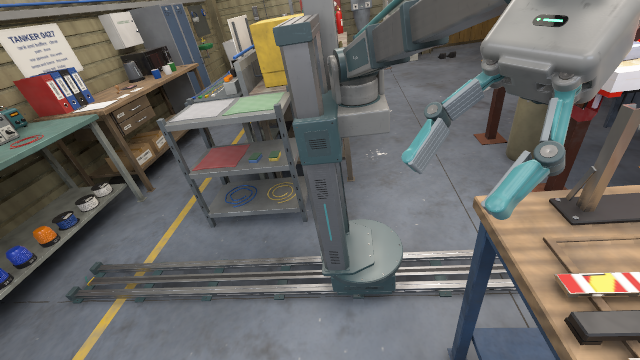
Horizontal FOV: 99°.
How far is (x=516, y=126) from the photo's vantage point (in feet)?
7.062

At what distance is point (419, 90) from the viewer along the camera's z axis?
4026 millimetres

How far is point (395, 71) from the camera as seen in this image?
5.046m

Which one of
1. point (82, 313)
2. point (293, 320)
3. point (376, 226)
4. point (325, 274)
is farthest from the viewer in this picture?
point (82, 313)

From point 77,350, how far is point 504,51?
7.205 ft

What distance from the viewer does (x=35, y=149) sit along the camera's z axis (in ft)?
5.920

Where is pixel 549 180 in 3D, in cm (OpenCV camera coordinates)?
(155.4, 0.3, 187.8)

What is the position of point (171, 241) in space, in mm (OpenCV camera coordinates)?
(-1138, 471, 2125)

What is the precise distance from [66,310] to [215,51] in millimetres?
5432

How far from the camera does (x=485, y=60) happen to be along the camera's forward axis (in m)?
0.210

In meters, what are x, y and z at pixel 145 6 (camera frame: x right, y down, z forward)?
(-2.420, -2.406, 3.847)

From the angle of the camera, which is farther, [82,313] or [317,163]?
[82,313]

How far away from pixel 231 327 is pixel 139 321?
578 millimetres

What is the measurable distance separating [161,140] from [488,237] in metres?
3.336

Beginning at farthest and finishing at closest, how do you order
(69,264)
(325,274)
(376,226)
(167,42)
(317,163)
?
(167,42) → (69,264) → (376,226) → (325,274) → (317,163)

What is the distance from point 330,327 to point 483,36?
6.691 metres

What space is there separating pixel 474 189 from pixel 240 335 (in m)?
1.845

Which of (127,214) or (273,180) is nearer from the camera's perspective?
(273,180)

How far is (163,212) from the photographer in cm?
246.6

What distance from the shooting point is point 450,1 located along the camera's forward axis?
369mm

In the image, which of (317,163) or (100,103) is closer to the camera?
(317,163)

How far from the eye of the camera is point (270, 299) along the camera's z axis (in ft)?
5.173

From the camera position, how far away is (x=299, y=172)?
2667mm
